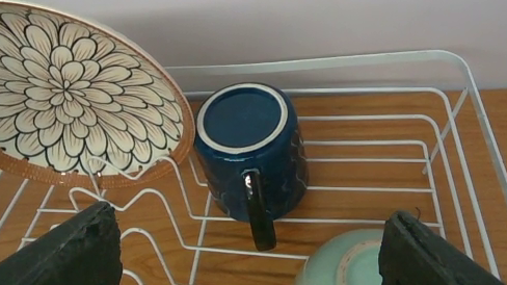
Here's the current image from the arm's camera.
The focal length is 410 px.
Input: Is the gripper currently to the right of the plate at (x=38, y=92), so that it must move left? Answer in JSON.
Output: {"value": true}
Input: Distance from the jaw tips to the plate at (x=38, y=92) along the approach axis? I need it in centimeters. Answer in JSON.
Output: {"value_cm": 19.4}
